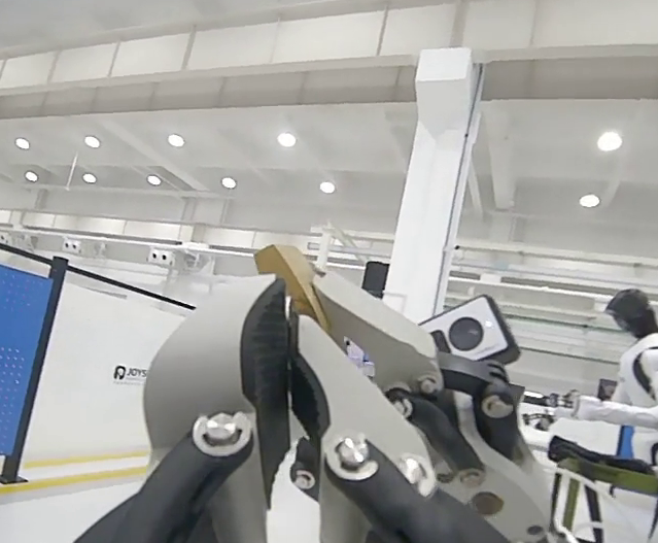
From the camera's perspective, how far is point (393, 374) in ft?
0.535

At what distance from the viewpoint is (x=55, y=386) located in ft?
8.323

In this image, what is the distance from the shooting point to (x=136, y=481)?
2.719 meters

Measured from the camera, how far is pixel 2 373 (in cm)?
224.3

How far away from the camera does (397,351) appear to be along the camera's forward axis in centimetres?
16.3

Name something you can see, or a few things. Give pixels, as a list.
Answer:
- padlock (285,269)

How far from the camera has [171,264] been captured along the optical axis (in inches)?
263.65

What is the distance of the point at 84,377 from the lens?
2.722 meters
